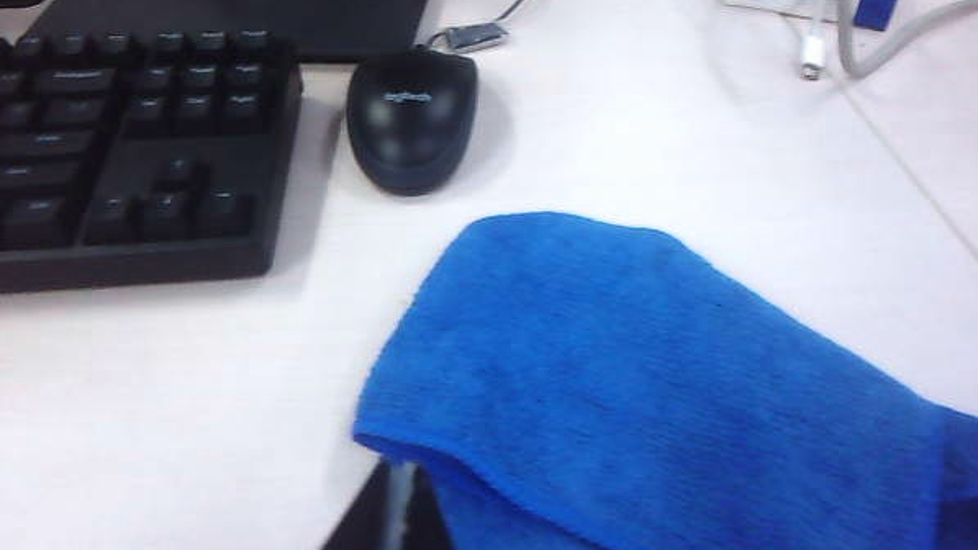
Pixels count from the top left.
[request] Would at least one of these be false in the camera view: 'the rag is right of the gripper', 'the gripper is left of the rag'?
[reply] no
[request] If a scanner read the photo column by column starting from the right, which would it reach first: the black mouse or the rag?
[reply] the rag
